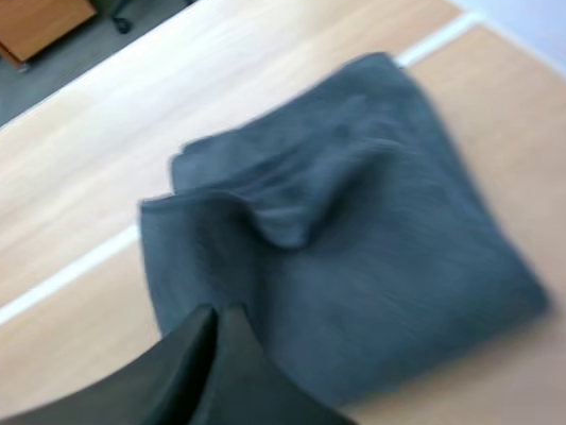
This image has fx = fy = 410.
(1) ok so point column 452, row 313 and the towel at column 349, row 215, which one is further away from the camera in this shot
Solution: the towel at column 349, row 215
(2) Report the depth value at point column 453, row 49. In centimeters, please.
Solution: 29.6 cm
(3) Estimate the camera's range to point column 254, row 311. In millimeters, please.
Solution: 226 mm
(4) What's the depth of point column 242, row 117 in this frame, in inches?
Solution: 12.8 in
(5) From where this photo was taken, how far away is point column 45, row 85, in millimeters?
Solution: 1764 mm
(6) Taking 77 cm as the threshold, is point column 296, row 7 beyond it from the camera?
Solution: no
